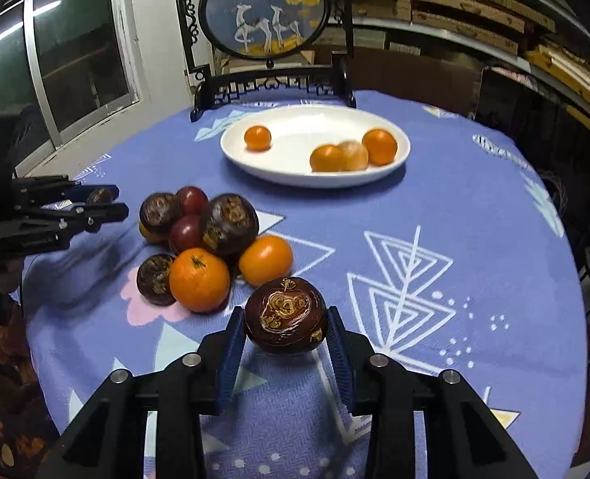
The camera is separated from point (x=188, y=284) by 15.1 centimeters.
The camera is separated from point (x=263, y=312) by 10.8 centimeters.
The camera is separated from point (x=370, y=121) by 36.3 centimeters.
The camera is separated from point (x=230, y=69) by 131.6 centimeters.
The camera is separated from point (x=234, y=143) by 32.6 centimeters.
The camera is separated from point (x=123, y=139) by 108.6 centimeters.
